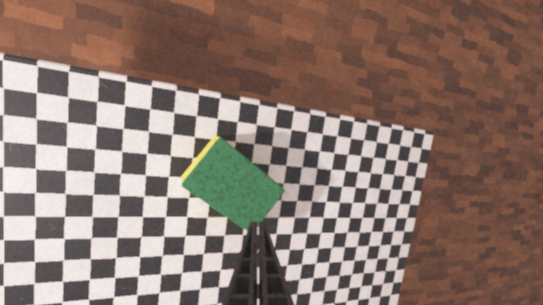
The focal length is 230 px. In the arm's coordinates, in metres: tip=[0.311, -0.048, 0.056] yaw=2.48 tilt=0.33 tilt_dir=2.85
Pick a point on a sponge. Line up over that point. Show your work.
Sponge: at (231, 184)
Spot straight below the gripper: (222, 182)
Error right in the image: about 0.009 m
Error up in the image: about -0.003 m
Image right, in the arm's axes = (cos(yaw), sin(yaw)) = (cos(2.48), sin(2.48)) = (-0.789, 0.614)
Image up, in the arm's axes = (-sin(yaw), cos(yaw)) = (-0.614, -0.789)
Move = error right * image right + error up * image up = 0.009 * (-0.789, 0.614) + (-0.003) * (-0.614, -0.789) = (-0.005, 0.008) m
New position = tip + move = (0.311, -0.048) + (-0.005, 0.008) = (0.306, -0.040) m
Distance to move = sqrt((-0.005)^2 + 0.008^2) = 0.009 m
Already lined up (within 0.02 m)? 0.009 < 0.02, so yes
